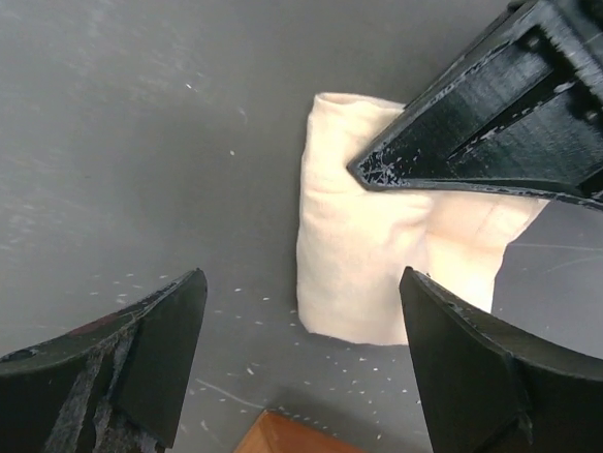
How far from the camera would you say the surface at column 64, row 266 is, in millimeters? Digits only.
156
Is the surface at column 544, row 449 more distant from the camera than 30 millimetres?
Yes.
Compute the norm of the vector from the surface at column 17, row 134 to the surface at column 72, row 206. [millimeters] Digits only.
30
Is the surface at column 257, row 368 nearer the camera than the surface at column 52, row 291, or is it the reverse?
surface at column 52, row 291
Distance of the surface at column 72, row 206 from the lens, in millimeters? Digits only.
153
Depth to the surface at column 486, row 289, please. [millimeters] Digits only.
195
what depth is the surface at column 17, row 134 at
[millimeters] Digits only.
142
